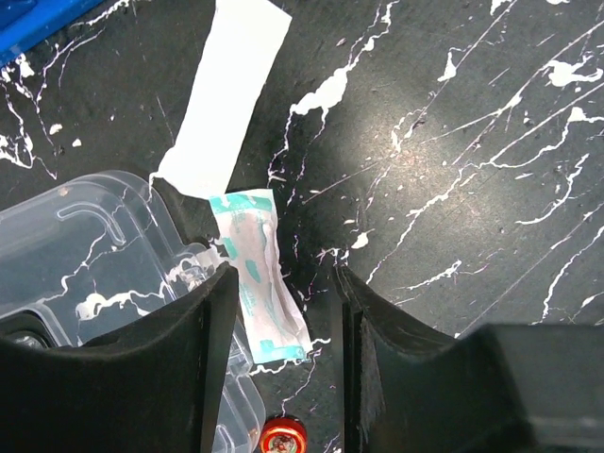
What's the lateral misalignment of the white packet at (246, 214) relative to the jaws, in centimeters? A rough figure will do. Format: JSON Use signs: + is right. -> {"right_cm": -2}
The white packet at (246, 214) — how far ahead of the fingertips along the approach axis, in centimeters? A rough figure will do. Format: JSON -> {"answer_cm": 4}
